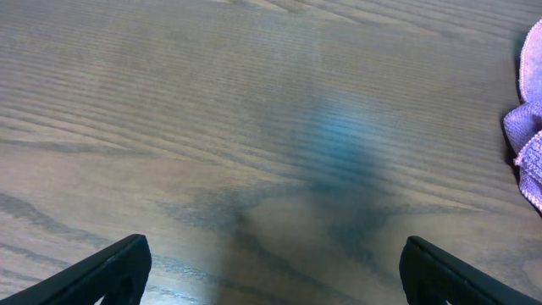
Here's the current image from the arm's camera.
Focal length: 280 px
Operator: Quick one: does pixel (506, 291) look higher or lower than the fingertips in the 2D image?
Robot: Pixel (506, 291) is lower in the 2D image.
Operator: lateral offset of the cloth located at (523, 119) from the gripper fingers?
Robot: To line the gripper up with the cloth located at (523, 119), it needs to move 21.3 centimeters to the right.
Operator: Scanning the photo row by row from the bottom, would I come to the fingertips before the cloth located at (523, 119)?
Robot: Yes.
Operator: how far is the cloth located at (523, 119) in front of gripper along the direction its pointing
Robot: The forward distance from the fingertips along the approach axis to the cloth located at (523, 119) is 15.0 centimeters.
